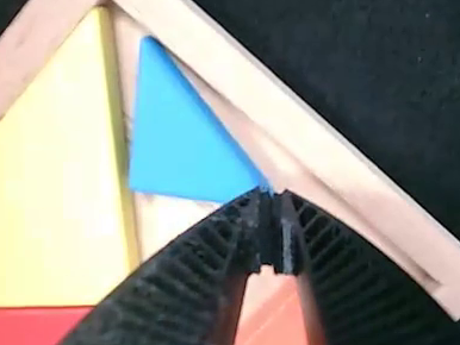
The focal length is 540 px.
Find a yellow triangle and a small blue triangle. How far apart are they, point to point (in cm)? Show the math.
Yellow triangle: pixel (31, 225), depth ≈ 13.0 cm
Small blue triangle: pixel (185, 154), depth ≈ 12.6 cm
Difference across the image ≈ 4.1 cm
Depth difference = 13.0 - 12.6 = 0.4 cm
Distance = √(difference across the image² + depth difference²) = √(4.1² + 0.4²) = 4.1 cm
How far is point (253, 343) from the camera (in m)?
0.140
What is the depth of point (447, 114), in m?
0.130
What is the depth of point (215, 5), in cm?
12.3
